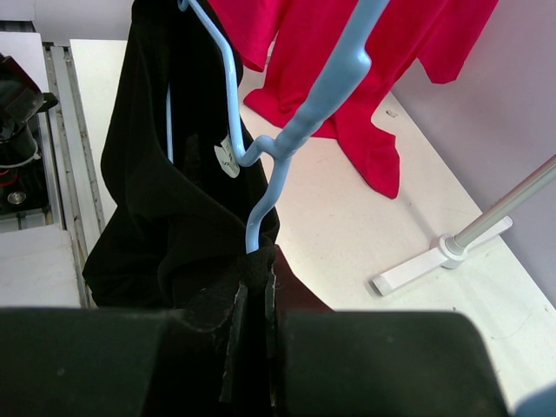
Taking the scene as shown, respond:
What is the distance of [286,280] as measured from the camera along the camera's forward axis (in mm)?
99

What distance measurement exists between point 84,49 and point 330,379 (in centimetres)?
78.9

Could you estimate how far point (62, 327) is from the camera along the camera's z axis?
0.105ft

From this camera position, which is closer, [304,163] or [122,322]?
[122,322]

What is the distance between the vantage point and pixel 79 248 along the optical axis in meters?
0.450

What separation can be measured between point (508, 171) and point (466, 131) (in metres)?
0.121

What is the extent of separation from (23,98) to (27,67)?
0.811 feet

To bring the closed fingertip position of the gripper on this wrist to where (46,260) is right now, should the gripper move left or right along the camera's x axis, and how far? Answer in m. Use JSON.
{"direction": "left", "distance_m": 0.285}

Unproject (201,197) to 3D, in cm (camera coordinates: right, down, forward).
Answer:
(-3.7, -0.8, 16.5)

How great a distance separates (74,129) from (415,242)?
0.614 metres

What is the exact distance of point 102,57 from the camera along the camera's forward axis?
644 mm

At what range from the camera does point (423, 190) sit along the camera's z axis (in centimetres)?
69.1

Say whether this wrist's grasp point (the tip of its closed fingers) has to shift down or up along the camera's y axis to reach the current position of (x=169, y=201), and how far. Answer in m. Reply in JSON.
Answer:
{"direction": "up", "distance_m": 0.023}

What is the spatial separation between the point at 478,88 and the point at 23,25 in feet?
2.906

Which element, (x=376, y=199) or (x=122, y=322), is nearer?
(x=122, y=322)

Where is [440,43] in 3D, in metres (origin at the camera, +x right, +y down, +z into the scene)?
(0.313, -0.329, 0.649)

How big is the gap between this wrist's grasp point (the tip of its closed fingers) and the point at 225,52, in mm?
91

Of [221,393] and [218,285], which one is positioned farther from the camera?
[218,285]

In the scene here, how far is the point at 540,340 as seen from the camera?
1.867 feet

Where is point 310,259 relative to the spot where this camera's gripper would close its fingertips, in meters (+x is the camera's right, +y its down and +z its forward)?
(0.056, 0.055, 0.382)

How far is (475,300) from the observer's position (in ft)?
1.898

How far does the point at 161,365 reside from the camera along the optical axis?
32mm

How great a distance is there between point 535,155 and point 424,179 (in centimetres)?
19.3

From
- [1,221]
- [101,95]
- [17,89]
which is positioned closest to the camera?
[17,89]

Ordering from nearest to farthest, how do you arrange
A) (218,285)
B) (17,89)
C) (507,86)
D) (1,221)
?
1. (218,285)
2. (17,89)
3. (1,221)
4. (507,86)

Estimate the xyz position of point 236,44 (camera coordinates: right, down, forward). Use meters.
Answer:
(-0.064, -0.258, 0.518)

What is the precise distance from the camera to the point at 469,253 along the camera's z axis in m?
0.634
